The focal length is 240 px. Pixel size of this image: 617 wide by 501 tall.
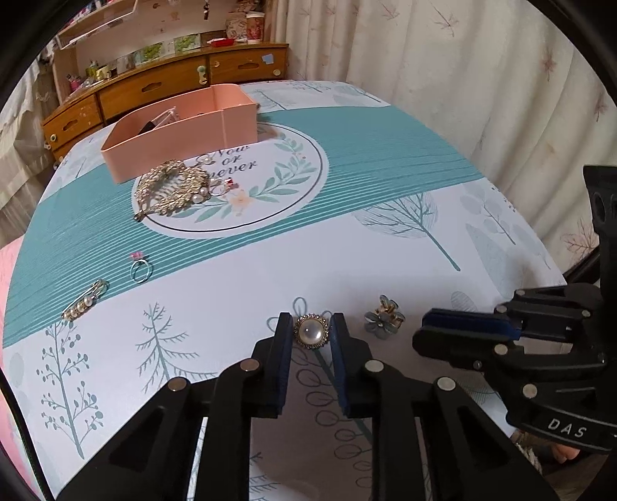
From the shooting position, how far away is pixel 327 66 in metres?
0.657

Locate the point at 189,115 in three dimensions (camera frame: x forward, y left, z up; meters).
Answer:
(0.268, 0.174, 0.216)

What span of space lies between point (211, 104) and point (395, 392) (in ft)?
1.261

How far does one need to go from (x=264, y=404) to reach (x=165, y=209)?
0.550 ft

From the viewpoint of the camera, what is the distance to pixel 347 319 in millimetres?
136

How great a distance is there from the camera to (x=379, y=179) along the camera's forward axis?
21.8 centimetres

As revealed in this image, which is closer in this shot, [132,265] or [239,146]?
[132,265]

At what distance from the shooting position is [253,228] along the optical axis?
6.61 inches

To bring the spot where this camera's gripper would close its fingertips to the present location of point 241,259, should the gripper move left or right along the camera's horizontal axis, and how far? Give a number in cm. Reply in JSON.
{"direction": "left", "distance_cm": 4.3}

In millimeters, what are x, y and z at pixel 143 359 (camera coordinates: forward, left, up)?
(107, 97, -58)

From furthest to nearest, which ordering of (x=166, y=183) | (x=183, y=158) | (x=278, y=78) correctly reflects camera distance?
(x=278, y=78)
(x=183, y=158)
(x=166, y=183)

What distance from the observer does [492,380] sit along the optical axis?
7.2 cm

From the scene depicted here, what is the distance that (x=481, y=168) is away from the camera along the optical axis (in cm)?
32.1

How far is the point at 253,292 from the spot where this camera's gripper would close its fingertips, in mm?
37

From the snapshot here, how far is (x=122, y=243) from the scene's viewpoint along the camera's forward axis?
150 mm

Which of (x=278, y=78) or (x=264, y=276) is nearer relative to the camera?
(x=264, y=276)

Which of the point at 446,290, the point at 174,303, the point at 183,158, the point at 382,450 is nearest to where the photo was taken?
the point at 382,450

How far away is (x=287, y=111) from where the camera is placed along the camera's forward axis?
0.990 feet

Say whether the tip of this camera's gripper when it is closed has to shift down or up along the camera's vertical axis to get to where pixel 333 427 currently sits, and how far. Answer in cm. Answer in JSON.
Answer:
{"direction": "down", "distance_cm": 5.1}

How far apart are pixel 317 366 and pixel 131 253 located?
156 millimetres

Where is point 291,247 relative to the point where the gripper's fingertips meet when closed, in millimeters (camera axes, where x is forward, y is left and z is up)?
(30, 10, 44)

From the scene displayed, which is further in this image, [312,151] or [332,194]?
[312,151]

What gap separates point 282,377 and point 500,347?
3.79 inches

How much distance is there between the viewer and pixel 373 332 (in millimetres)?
132

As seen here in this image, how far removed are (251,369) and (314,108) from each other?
37.1 centimetres

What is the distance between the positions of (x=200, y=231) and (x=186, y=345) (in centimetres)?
8.4

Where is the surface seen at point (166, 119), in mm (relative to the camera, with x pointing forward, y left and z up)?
(197, 159, 161)
